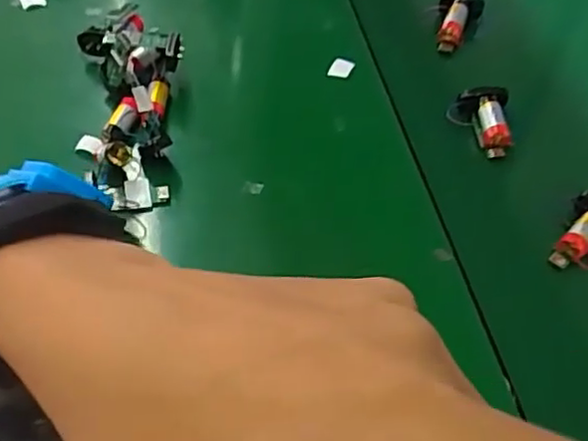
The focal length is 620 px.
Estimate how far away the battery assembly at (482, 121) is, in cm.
42.0
